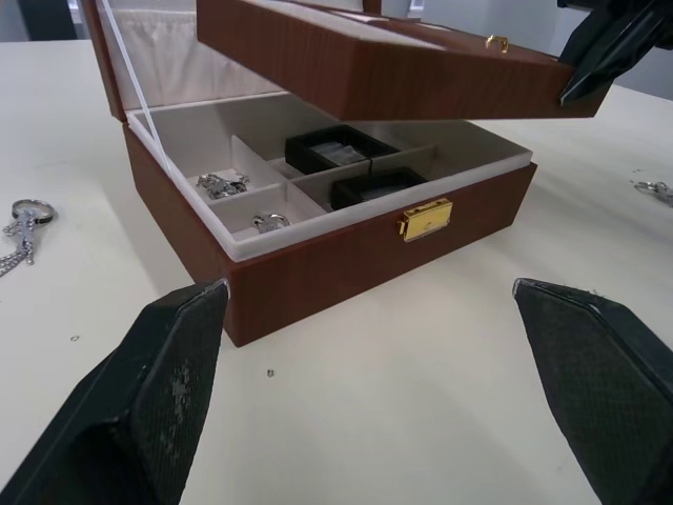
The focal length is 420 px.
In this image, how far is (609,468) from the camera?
0.225 ft

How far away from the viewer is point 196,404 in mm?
79

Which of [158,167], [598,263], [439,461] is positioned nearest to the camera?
[439,461]

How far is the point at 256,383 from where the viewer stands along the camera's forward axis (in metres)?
0.187

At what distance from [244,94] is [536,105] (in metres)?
0.219

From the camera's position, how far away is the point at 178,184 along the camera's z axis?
0.696ft

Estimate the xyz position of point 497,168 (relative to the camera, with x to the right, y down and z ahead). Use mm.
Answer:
(102, -54, 263)

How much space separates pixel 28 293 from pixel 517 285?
241 millimetres

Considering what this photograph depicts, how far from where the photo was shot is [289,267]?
0.631 ft

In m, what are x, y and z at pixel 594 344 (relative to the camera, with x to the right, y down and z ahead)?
(0.045, 0.016, 0.071)

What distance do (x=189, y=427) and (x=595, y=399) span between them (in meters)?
0.072

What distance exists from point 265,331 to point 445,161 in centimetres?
21.5

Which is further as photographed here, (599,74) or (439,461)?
(599,74)

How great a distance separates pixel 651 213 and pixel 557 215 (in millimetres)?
91

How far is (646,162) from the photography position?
441 millimetres

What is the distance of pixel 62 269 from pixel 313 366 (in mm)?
157

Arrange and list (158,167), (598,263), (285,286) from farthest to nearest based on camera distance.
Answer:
1. (598,263)
2. (158,167)
3. (285,286)

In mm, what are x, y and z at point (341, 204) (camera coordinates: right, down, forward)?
(3, -34, 295)

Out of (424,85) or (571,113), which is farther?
(571,113)

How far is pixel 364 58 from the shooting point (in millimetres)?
140

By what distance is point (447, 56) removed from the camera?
0.163 m

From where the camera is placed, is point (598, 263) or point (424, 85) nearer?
point (424, 85)

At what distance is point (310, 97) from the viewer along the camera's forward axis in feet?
0.524
